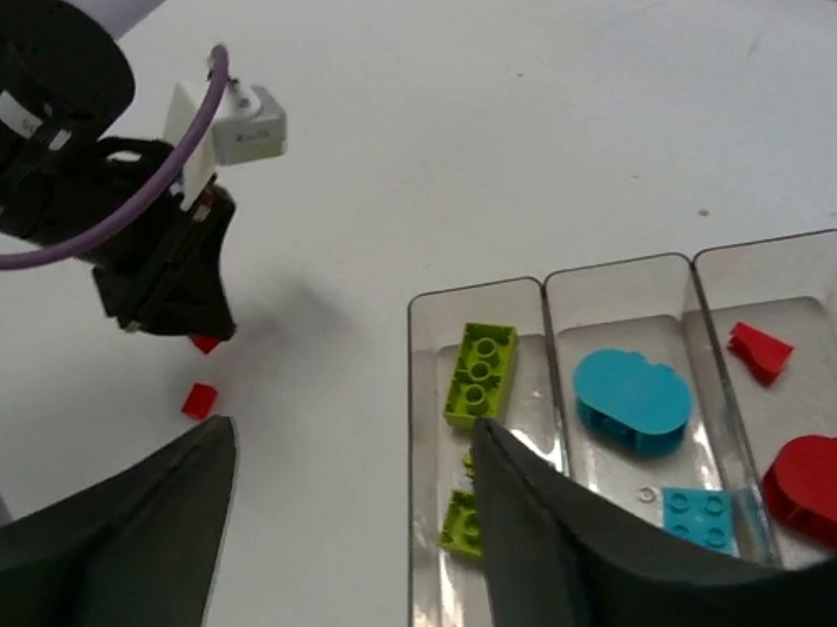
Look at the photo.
A person stands across from the camera looking straight at it. To that person, is the small red lego at (760, 350) on the left or right side of the yellow-green plastic lego at (483, 375)? left
Suppose a toss meant for the yellow-green plastic lego at (483, 375) hit the small red lego at (760, 350) instead. Did it go wide to the right or left of the target, as seen by the camera? right
